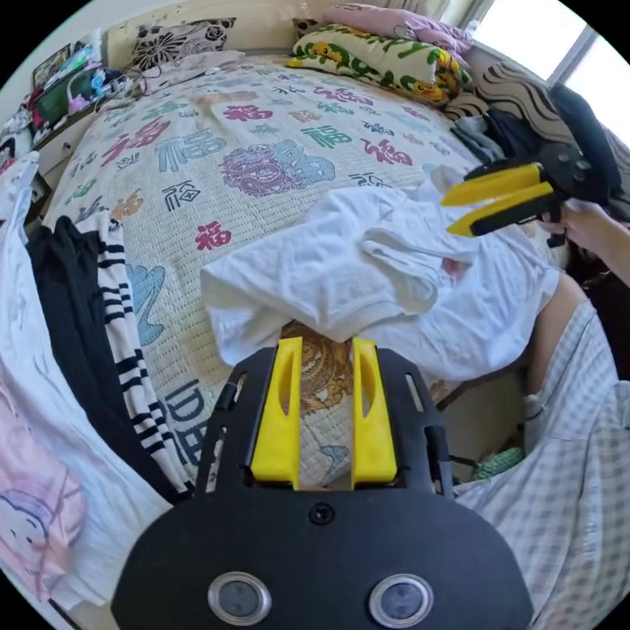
In this photo, does the spot at pixel (432,384) lie less than 0.1 meters from the point the shot was taken from? Answer: nope
For this image, is the spot at pixel (241,236) less than 0.5 meters away from the camera? Answer: yep
Relative to the camera, is the spot at pixel (231,217) nearer than the spot at pixel (194,342)? Answer: nope
how far between the spot at pixel (459,270) and the spot at pixel (456,269)
(in m) Number only. Answer: 0.008
Of the two, the spot at pixel (162,311) and the spot at pixel (456,269), which is closest to the camera? Answer: spot at pixel (162,311)
